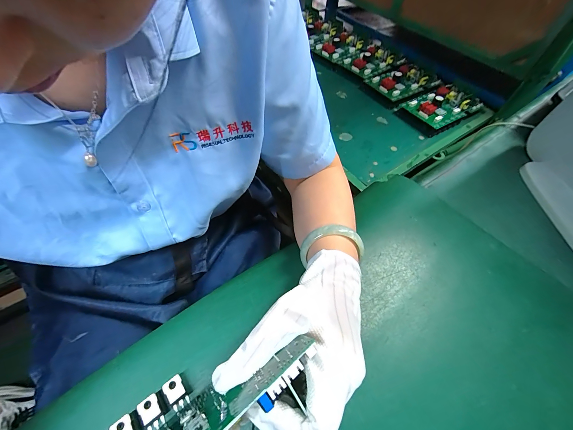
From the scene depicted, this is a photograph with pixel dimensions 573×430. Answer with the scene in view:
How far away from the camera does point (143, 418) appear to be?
21.1cm

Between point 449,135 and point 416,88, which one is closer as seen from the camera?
point 449,135

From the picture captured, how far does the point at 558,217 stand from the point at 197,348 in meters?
0.510

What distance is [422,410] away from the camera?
23.7 centimetres

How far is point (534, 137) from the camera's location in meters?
0.461

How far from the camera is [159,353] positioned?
0.242 m

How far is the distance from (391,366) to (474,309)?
0.407ft

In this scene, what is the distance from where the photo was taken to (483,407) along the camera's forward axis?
23.9 centimetres

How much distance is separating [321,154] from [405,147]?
39.3 centimetres

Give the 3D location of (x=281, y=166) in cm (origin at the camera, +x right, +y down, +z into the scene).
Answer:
(-0.7, -6.4, 33.1)

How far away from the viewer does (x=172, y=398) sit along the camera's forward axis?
22.0cm

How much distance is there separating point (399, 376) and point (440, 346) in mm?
60

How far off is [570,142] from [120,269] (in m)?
0.676

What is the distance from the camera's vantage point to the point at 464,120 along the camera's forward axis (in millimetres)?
655

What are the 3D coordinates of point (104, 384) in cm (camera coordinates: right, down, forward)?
(-16.8, 15.7, 23.0)

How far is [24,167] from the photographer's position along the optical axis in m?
0.211

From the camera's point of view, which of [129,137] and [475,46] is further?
[475,46]

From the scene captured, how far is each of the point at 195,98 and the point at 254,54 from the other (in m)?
0.065

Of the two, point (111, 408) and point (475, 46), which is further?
point (475, 46)

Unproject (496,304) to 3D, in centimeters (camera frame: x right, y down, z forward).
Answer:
(24.6, 10.5, 29.3)

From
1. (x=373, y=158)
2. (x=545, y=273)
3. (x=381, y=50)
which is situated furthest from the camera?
(x=381, y=50)

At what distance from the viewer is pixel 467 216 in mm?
364

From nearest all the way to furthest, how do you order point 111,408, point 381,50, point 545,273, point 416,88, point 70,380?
point 111,408 → point 70,380 → point 545,273 → point 416,88 → point 381,50
